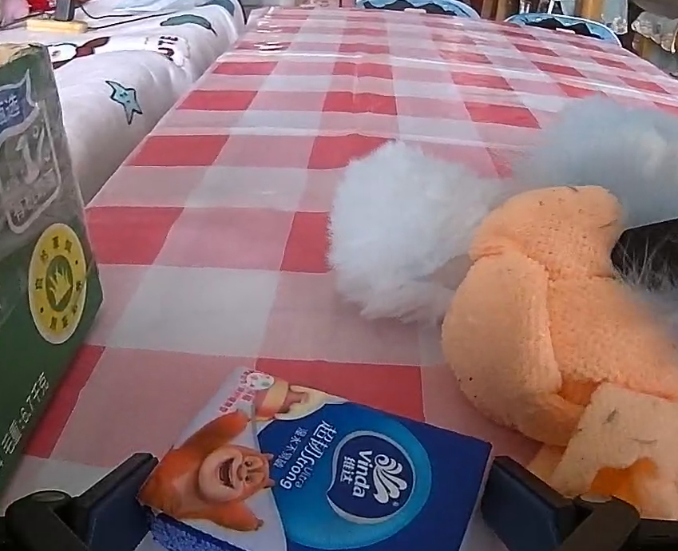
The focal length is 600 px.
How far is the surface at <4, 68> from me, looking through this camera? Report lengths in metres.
0.126
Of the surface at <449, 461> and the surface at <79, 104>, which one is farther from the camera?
surface at <79, 104>
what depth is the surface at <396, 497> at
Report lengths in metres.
0.113
